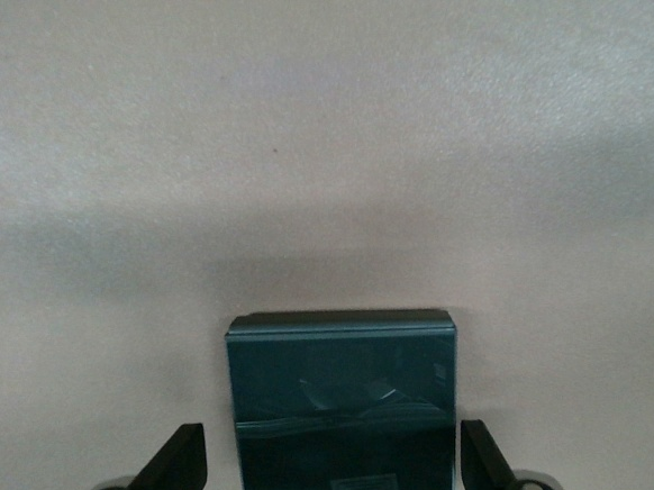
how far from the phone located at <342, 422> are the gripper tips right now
27 millimetres
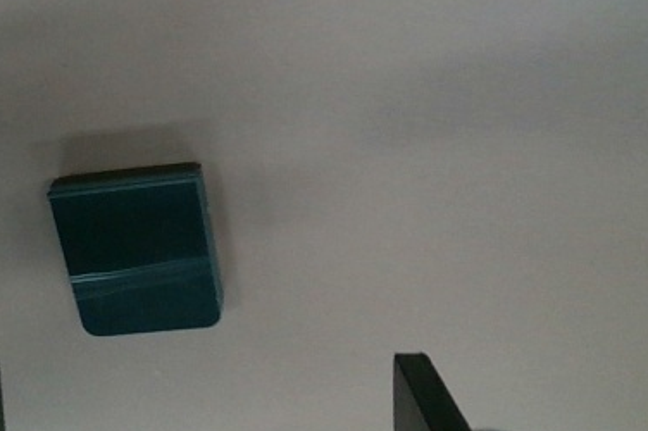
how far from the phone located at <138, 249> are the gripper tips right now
156 millimetres
